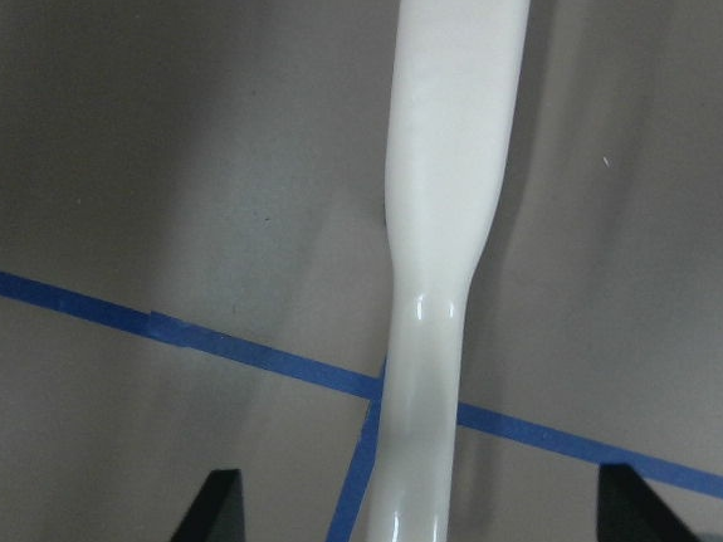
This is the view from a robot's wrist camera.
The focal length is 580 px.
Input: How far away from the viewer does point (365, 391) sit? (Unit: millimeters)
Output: 247 mm
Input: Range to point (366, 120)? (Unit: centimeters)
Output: 23.0 cm
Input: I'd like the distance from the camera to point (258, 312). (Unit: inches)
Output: 9.5 in
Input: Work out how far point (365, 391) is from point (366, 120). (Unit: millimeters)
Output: 112 mm
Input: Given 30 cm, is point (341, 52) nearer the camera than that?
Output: yes
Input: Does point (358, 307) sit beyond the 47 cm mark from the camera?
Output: no
